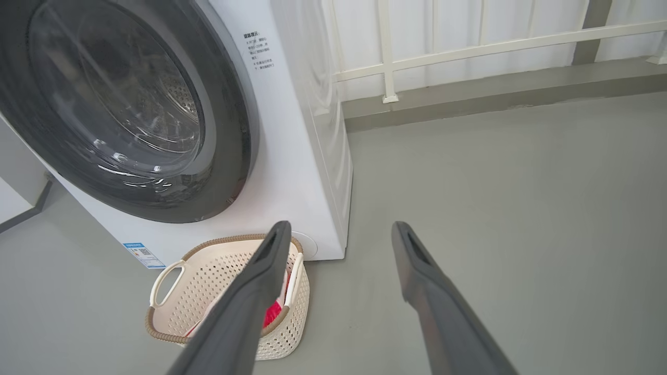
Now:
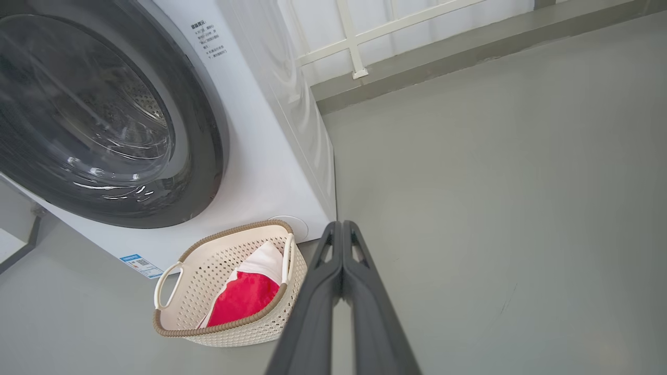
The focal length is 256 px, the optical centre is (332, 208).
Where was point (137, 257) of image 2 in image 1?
[141, 246]
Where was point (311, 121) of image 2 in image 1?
[338, 140]
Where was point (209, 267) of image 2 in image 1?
[210, 270]
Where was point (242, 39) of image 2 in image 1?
[290, 54]
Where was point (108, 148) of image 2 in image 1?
[136, 135]
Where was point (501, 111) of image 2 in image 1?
[528, 160]
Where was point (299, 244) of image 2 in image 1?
[305, 262]
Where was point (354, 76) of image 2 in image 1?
[384, 100]
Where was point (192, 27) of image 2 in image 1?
[244, 36]
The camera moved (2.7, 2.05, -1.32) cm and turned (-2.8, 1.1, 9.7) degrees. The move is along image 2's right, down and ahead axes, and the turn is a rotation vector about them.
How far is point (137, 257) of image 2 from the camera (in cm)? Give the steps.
Same point in image 1: (141, 246)
Lens distortion: small
Without the rotation = (141, 246) rotated by (2.8, -1.1, -9.7) degrees = (143, 266)
Shift in y = 266 − 257 = 9 px, too small to triangulate
Depth by eye ≈ 69.8 cm
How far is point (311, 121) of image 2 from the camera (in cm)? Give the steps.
Same point in image 1: (338, 140)
Lens distortion: small
Without the rotation = (338, 140) rotated by (2.8, -1.1, -9.7) degrees = (320, 127)
Shift in x = 320 − 311 = 9 px, too small to triangulate
Depth by eye ≈ 71.9 cm
